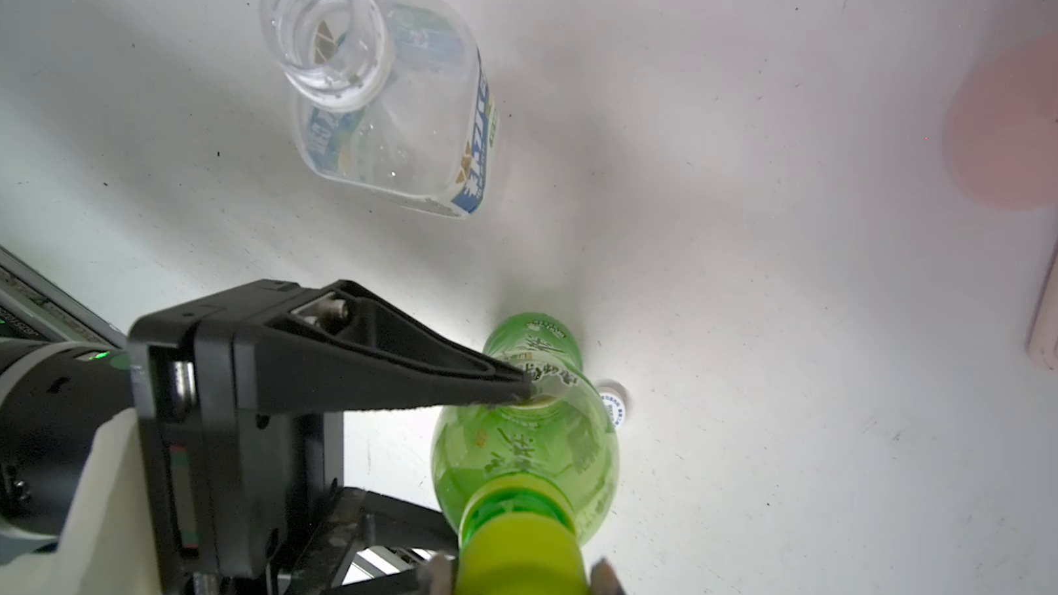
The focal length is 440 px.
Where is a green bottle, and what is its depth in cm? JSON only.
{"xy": [532, 496], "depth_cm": 10.4}
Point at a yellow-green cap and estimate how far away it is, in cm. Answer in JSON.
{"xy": [523, 594], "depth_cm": 8.5}
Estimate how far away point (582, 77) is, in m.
0.29
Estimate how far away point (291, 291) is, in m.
0.14
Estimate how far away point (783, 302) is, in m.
0.30
